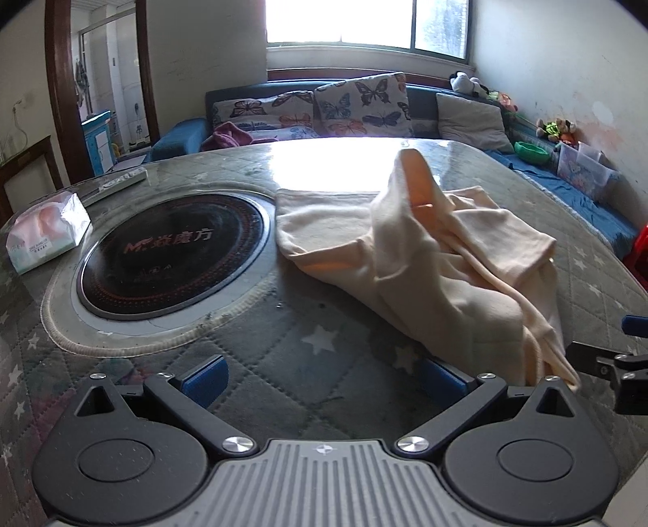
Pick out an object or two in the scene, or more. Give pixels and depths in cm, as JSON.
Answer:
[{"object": "inset black cooktop", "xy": [170, 251], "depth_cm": 28.7}]

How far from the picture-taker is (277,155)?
494 millimetres

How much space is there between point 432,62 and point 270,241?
2973 millimetres

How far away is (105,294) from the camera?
23.7cm

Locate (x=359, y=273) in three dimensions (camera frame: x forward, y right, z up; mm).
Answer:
(218, 24, 9)

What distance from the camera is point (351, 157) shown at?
489mm

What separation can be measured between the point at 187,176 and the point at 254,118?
4.455 ft

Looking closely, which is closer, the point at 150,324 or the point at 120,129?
the point at 150,324

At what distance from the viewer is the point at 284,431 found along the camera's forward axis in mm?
154

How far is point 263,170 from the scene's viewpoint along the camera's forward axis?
0.438 metres

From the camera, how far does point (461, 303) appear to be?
0.501 ft

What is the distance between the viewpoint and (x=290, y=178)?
416 mm

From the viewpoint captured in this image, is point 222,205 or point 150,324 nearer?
point 150,324

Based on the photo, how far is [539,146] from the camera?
160.5cm

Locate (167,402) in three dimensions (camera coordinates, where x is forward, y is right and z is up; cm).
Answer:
(7.4, -4.6, -3.4)

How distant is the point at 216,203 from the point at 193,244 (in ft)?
0.307

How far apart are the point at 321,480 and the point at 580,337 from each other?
0.884 ft

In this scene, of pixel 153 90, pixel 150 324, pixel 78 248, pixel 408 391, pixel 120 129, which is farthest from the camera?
pixel 120 129
